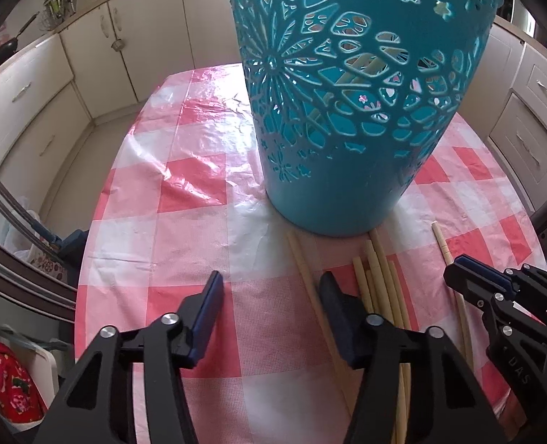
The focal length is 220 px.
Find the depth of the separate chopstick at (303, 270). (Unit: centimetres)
13.6 centimetres
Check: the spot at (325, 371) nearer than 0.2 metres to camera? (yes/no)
Yes
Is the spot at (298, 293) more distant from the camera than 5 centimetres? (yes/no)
Yes
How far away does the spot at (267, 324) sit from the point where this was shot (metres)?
0.119 metres
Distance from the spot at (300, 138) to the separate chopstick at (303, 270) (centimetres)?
8.1 centimetres
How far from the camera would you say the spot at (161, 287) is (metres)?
0.127 metres
